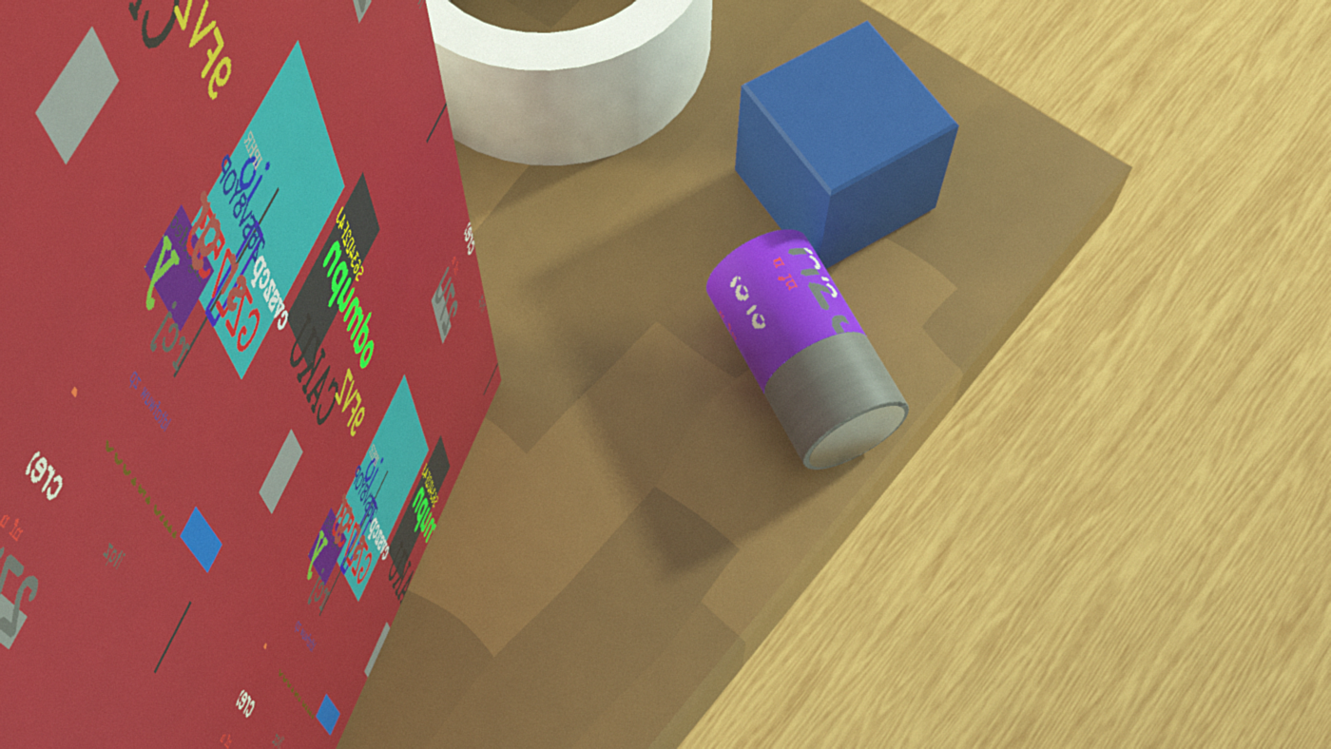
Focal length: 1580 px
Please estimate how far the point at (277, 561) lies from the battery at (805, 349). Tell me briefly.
Around 16.3cm, point to point.
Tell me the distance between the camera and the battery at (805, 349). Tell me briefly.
Somewhere near 42.9cm.
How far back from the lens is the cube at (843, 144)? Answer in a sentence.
I'd estimate 44.4cm.
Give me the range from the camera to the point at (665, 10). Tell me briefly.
About 46.1cm.
